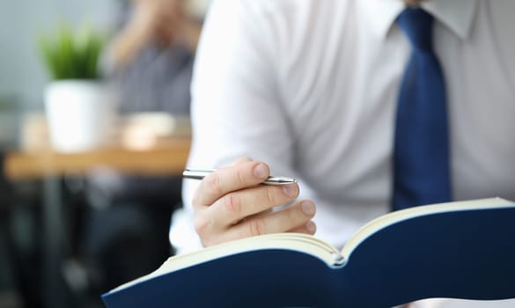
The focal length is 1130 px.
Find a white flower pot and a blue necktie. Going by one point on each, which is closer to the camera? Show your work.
White flower pot: at (77, 114), depth ≈ 197.0 cm
Blue necktie: at (420, 121), depth ≈ 134.9 cm
Depths: 134.9 < 197.0
Answer: blue necktie
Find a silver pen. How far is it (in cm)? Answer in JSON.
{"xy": [209, 171], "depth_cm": 116.2}
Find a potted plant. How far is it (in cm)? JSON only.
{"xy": [75, 89], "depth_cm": 196.7}
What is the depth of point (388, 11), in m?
1.364
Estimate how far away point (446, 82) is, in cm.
136.2
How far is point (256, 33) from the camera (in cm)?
137.8
